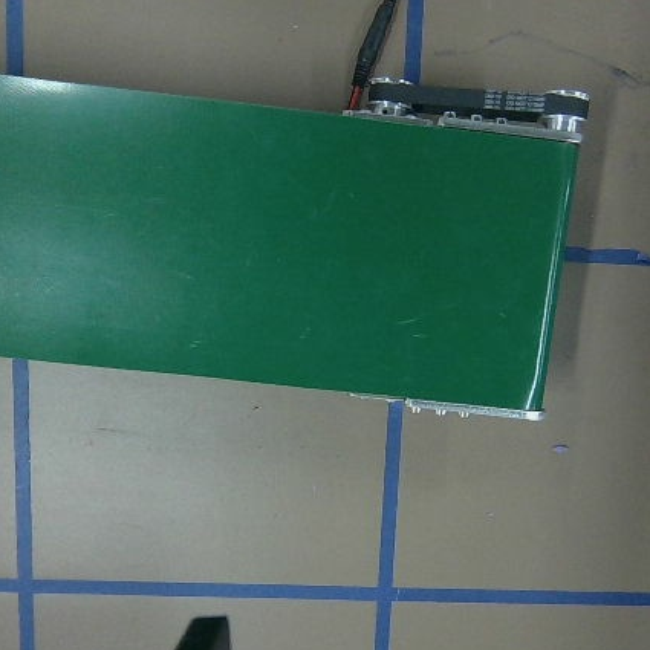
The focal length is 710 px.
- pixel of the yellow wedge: Not in the image
